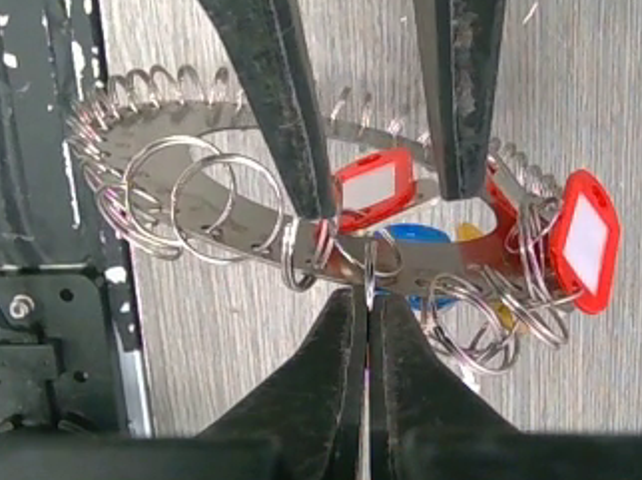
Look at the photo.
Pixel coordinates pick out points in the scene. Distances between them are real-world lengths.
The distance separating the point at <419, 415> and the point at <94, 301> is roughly 297 mm.
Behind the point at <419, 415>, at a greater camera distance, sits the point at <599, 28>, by 223 mm.
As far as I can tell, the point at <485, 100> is 111 mm from the camera.
